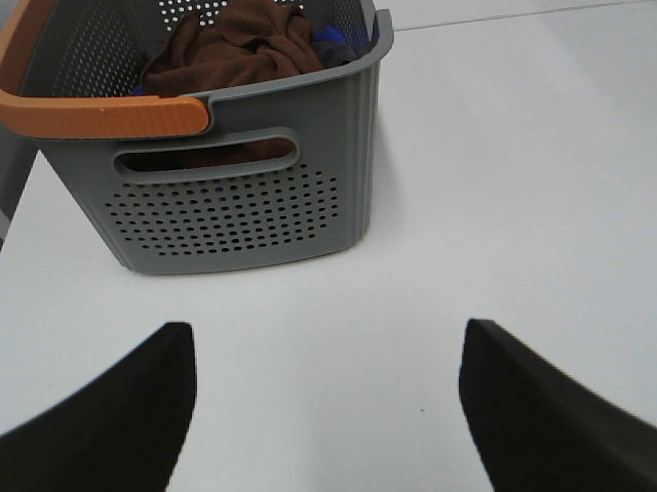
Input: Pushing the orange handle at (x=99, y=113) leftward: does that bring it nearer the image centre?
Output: no
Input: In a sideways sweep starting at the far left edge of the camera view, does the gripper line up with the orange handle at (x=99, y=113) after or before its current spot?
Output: before
